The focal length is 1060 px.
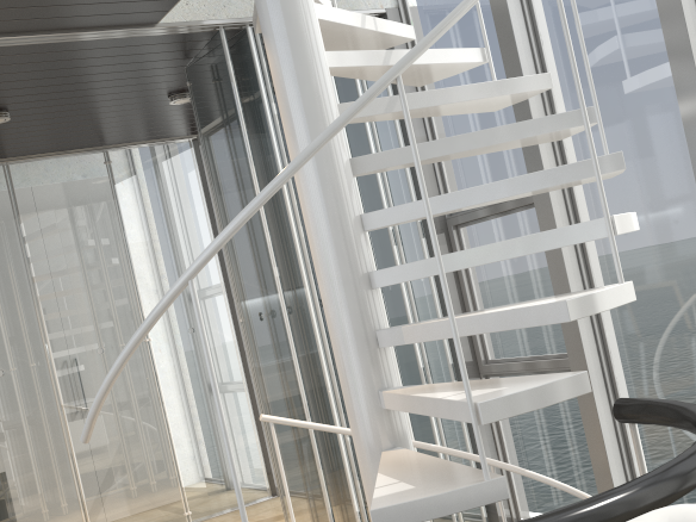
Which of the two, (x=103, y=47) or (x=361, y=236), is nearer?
(x=361, y=236)

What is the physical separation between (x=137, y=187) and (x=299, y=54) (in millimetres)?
4120

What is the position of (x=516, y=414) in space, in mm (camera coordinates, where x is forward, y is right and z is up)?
(2721, 438, -398)

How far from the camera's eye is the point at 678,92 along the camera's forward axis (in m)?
3.82

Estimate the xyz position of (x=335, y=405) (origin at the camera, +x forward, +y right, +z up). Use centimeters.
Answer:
(498, -6, -68)

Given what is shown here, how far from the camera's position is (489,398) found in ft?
8.93

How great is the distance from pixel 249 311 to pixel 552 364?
155 centimetres

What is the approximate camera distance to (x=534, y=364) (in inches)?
195

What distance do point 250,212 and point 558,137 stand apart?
165cm

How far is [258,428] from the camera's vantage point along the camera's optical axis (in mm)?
7750

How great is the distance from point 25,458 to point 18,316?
928 mm

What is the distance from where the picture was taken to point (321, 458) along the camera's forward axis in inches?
202

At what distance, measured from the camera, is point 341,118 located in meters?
2.68

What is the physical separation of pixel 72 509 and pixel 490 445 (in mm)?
3150

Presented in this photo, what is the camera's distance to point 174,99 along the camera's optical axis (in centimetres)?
628

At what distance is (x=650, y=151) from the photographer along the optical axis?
4140mm

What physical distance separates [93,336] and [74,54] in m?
2.74

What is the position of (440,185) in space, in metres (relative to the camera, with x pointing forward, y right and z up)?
(5.36, 0.47, 0.38)

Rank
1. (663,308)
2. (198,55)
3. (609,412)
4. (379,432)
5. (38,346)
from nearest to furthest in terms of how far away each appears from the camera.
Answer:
(379,432)
(663,308)
(609,412)
(198,55)
(38,346)

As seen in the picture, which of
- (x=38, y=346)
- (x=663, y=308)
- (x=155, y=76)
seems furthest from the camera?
(x=38, y=346)

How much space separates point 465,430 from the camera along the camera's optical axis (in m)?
5.30

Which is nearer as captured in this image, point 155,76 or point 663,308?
point 663,308

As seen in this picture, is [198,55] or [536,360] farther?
[198,55]
